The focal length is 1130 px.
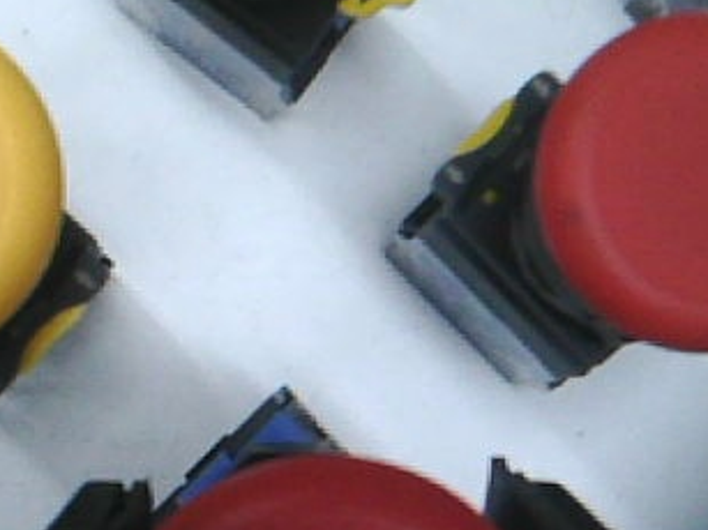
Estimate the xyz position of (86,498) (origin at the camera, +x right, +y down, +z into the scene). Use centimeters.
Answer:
(-2.7, 2.4, 11.4)

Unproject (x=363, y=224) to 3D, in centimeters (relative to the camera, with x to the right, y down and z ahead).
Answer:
(0.2, -0.7, 19.7)

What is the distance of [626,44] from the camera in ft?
0.423

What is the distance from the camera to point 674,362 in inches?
8.06

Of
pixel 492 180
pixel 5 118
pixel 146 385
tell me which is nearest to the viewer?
pixel 5 118

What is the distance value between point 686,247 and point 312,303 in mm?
81

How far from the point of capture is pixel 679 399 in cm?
20.4

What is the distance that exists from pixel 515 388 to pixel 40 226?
0.107m

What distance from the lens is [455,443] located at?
196 millimetres

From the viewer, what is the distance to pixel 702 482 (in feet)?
0.666

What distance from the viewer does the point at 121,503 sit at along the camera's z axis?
11.5 cm

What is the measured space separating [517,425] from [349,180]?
5.2 centimetres

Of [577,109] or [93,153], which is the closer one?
[577,109]

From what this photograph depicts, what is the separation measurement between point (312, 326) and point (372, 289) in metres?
0.012

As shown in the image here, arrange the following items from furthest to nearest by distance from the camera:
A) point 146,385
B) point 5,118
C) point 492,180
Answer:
1. point 146,385
2. point 492,180
3. point 5,118

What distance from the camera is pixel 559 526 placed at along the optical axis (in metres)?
0.111

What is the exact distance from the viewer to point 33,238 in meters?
0.115

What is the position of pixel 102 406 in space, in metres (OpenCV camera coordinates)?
(-0.042, 0.024, 0.186)

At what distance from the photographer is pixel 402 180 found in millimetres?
200

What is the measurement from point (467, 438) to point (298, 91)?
0.218 ft

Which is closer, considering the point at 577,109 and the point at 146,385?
the point at 577,109

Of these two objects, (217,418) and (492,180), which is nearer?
(492,180)

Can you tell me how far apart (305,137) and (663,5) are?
6.6cm
